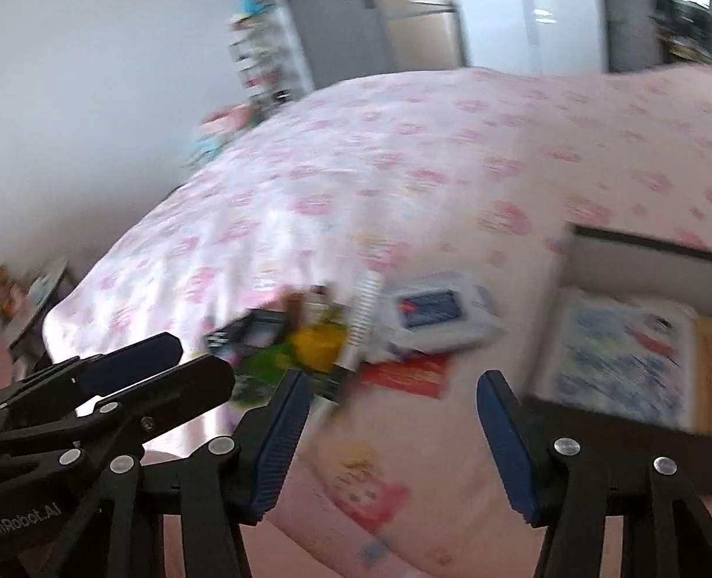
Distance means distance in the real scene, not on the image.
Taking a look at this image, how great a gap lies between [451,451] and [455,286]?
19.0 centimetres

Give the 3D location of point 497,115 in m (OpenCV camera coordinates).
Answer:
(0.342, -0.433, 0.764)

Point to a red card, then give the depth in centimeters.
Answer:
[408, 374], 37.9 centimeters

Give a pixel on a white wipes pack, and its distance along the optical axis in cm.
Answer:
(440, 313), 38.7 cm

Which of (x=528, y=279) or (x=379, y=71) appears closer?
(x=528, y=279)

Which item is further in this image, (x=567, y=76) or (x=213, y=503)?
(x=567, y=76)

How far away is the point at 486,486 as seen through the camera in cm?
27.5

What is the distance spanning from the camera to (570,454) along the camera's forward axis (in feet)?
0.199

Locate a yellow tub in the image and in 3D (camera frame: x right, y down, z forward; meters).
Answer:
(318, 345), at (-0.042, 0.062, 0.394)

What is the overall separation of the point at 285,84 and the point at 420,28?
1142mm

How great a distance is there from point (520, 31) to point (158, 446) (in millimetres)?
2071

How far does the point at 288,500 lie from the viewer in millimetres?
300

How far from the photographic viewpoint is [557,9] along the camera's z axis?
3.711 ft

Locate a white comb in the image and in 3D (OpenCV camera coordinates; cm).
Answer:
[364,313], at (0.9, 2.7, 39.5)

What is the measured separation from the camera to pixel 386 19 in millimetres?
1646

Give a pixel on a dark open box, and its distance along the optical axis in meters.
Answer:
(680, 258), 0.271 meters

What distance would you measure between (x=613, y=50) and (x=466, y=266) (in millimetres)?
1718

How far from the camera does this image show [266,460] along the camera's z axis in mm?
77

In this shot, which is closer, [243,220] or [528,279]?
[528,279]

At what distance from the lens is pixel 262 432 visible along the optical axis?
3.33 inches

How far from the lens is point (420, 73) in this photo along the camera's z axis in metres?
1.104

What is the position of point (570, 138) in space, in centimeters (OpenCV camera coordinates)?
(46.4, -33.2, 63.3)
